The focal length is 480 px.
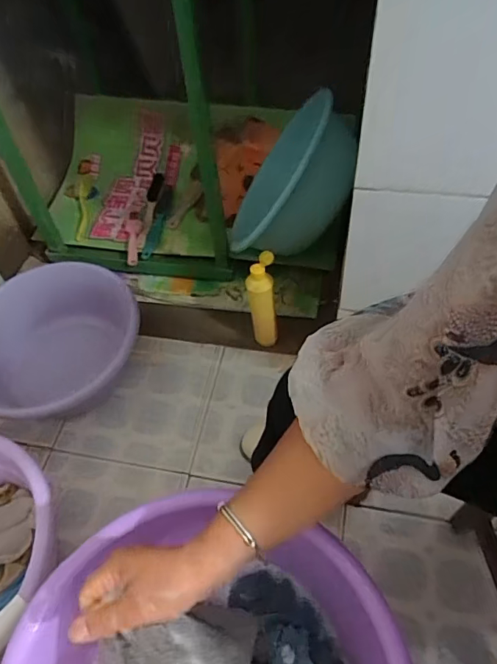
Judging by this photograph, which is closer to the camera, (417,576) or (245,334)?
(417,576)

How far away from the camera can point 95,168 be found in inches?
51.18

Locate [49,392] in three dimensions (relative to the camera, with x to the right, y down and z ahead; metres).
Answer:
(-0.460, 0.140, 1.117)

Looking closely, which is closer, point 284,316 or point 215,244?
point 284,316

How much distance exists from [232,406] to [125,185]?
69.2 cm

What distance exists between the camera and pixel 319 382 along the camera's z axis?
414 mm

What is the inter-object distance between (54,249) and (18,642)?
0.961 meters

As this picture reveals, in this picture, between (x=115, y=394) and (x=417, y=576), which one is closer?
(x=417, y=576)

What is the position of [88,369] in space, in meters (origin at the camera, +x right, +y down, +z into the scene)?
(-0.377, 0.087, 1.136)

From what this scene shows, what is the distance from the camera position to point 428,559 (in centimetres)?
79.3

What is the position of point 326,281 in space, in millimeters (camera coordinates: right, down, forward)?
(180, -116, 1111)

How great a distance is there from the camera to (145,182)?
51.58 inches

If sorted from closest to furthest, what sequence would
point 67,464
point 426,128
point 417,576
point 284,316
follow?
1. point 426,128
2. point 417,576
3. point 67,464
4. point 284,316

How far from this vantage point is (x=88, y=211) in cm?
126.6

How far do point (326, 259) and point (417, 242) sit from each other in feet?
1.398

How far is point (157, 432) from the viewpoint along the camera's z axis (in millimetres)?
975

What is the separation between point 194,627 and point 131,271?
0.883 m

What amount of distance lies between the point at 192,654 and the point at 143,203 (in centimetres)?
106.1

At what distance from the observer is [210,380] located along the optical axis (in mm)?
1025

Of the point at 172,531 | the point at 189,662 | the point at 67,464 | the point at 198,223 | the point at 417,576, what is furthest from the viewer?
the point at 198,223

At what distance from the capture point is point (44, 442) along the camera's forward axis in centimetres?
98.3

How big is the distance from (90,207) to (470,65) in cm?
98.3

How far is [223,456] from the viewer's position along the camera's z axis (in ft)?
3.033
